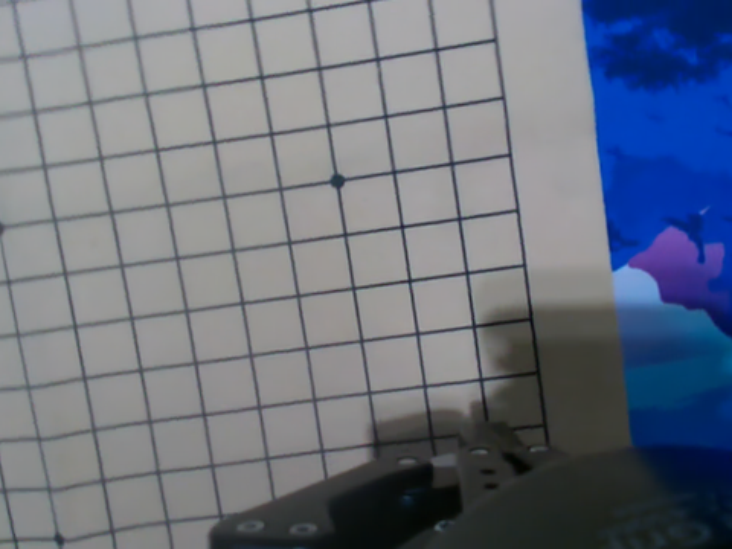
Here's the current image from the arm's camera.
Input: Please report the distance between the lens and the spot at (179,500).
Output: Somewhere near 300 millimeters.
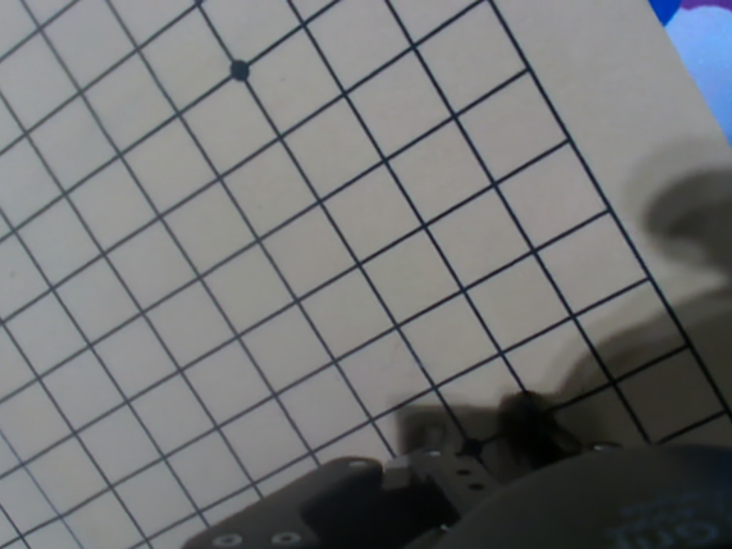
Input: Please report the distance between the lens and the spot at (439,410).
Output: Somewhere near 216 millimeters.
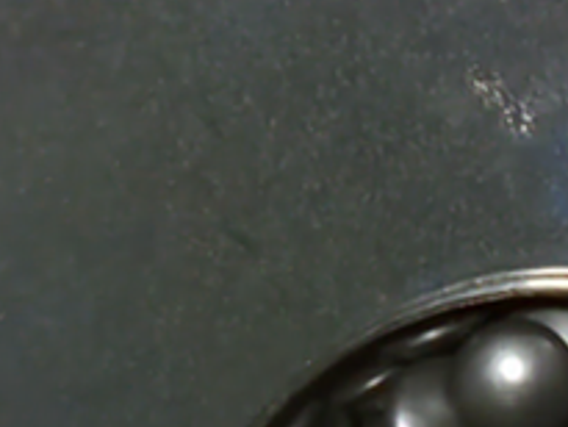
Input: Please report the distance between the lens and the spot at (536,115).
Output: Somewhere near 250 millimeters.
